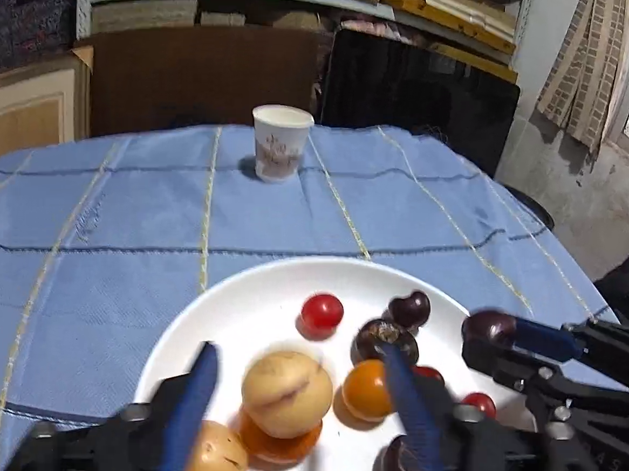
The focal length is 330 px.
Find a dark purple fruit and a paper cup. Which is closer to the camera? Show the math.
Dark purple fruit: pixel (489, 327), depth ≈ 15.1 cm
Paper cup: pixel (280, 142), depth ≈ 36.6 cm
Compare the depths: 15.1 < 36.6
Closer to the camera: dark purple fruit
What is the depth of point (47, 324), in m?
0.206
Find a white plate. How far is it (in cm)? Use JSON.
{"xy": [219, 320], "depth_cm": 21.1}
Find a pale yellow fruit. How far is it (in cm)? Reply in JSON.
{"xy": [287, 392], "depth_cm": 13.8}
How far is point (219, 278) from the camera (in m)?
0.278
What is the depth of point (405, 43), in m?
1.008
